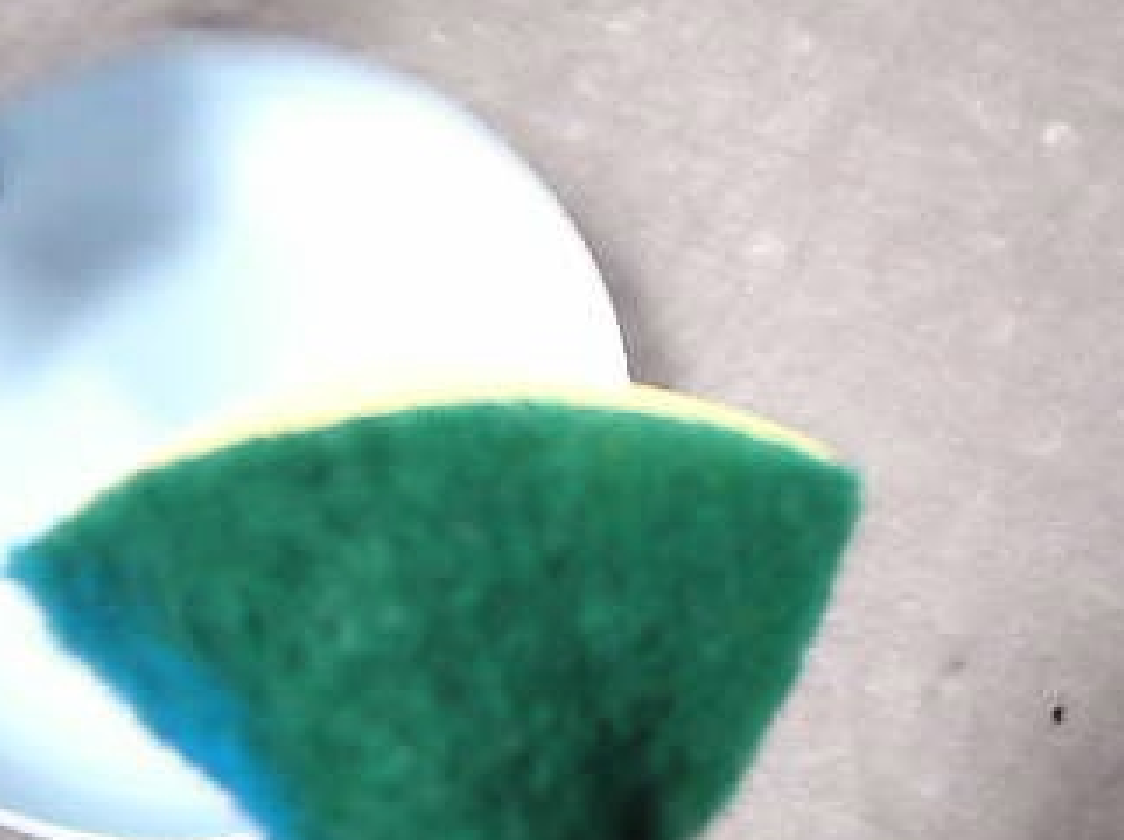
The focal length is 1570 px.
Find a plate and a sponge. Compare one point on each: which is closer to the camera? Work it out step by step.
Plate: at (236, 222), depth ≈ 42.3 cm
Sponge: at (477, 642), depth ≈ 9.7 cm
Compare the depths: 9.7 < 42.3
Answer: sponge
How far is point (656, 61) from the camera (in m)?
0.448
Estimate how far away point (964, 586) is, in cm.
36.6
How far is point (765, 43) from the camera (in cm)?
44.7
